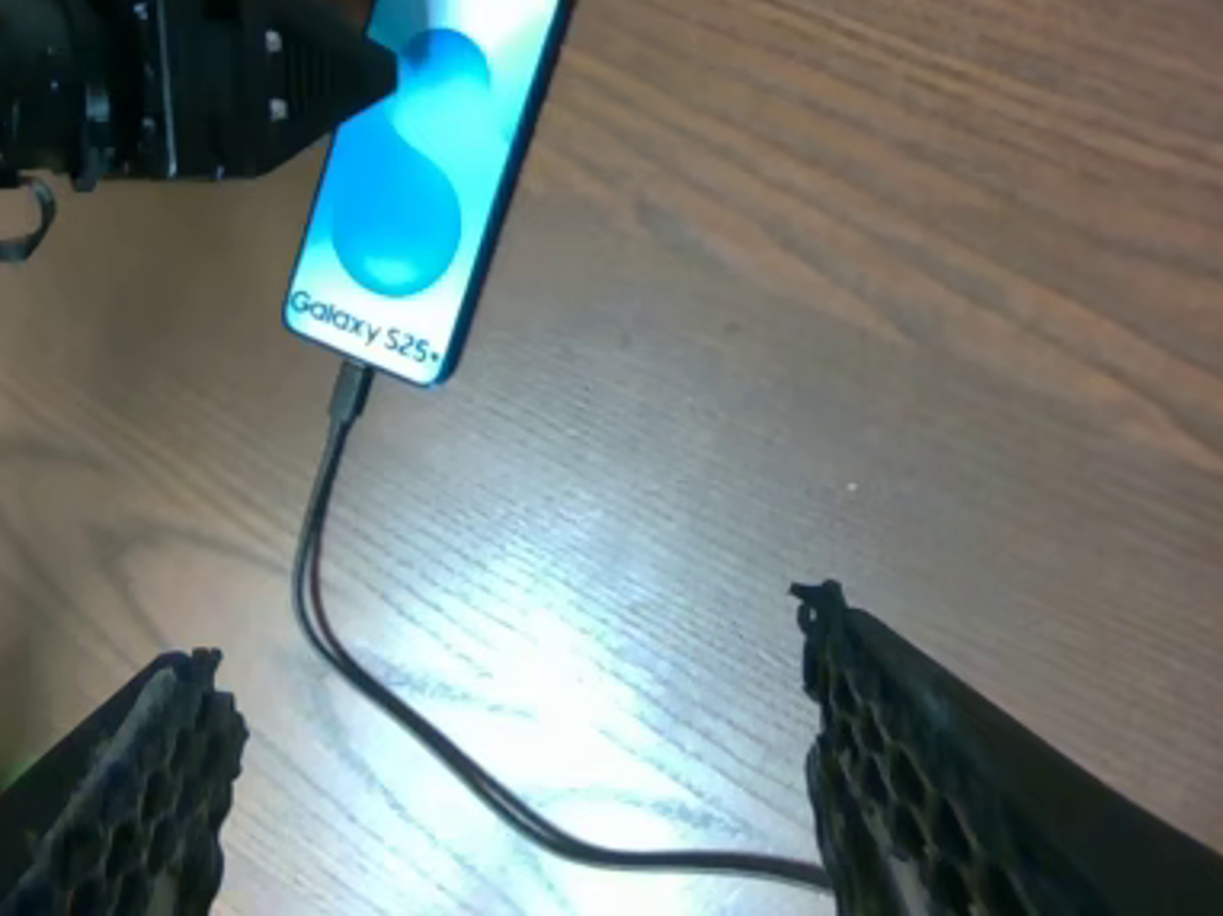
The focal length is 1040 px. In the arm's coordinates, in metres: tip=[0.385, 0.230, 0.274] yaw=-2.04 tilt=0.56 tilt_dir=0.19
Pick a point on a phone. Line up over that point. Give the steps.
Phone: pixel (469, 4)
Where the gripper would land: (769, 440)
Gap right in the image ≈ -0.104 m
Gap up in the image ≈ 0.154 m
Image right, in the arm's axes = (cos(yaw), sin(yaw)) = (cos(-2.04), sin(-2.04)) = (-0.452, -0.892)
Image up, in the arm's axes = (-sin(yaw), cos(yaw)) = (0.892, -0.452)
Move = gap right · image right + gap up · image up = -0.104 · (-0.452, -0.892) + 0.154 · (0.892, -0.452) = (0.184, 0.023) m
New position = tip + move = (0.385, 0.230) + (0.184, 0.023) = (0.569, 0.253) m
Length of the move = √(0.184² + 0.023²) = 0.185 m
Already lined up (within 0.02 m)? 0.185 ≥ 0.02, so no
